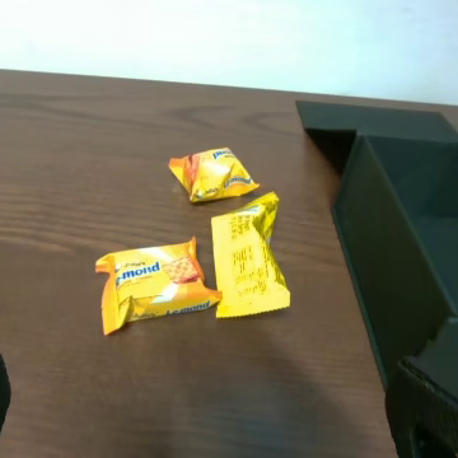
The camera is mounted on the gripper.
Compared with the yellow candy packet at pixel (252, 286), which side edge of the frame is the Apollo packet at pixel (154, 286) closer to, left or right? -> left
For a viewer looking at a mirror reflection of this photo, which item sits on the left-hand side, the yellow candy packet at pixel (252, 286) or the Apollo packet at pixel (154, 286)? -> the yellow candy packet
